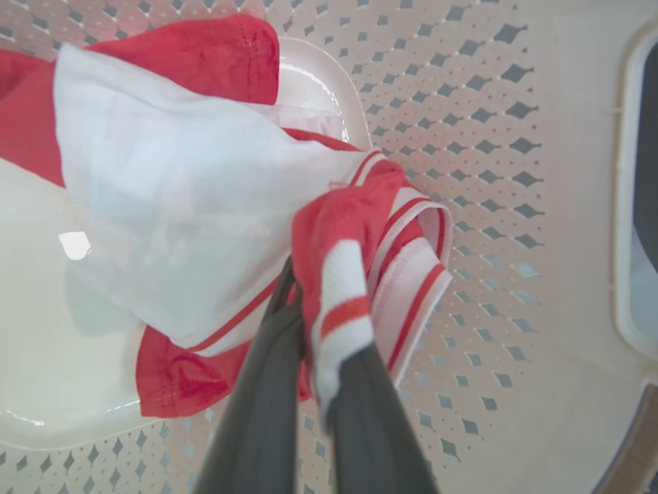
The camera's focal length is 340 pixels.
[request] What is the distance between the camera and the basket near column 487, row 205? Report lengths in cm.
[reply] 14.3
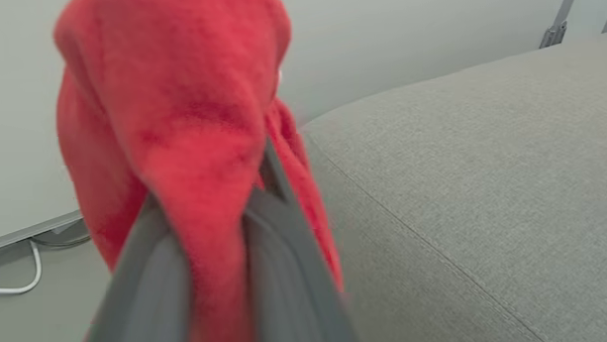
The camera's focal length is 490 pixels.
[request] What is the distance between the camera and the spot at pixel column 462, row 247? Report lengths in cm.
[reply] 43.9
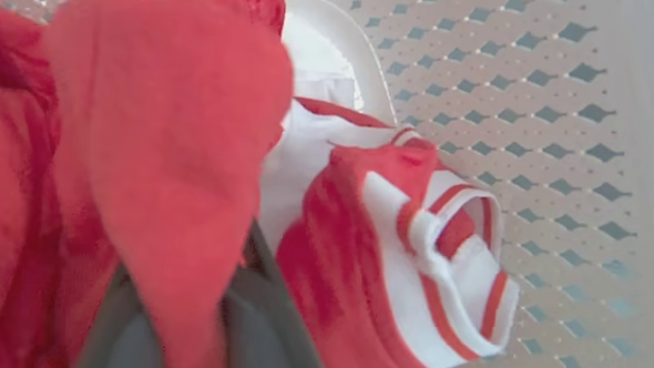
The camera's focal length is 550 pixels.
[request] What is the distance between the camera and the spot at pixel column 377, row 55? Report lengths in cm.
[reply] 23.7
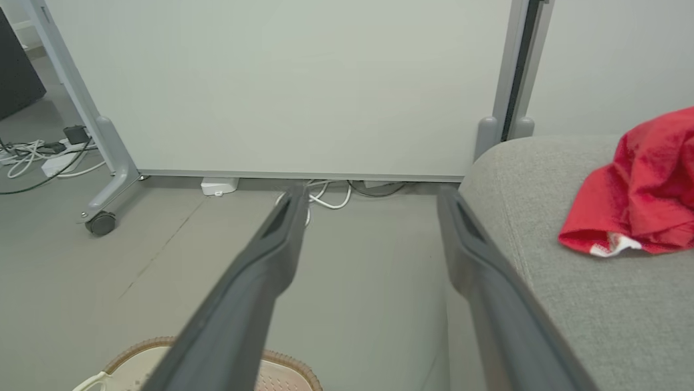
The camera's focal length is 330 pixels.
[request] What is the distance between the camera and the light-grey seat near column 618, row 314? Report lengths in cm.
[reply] 20.0
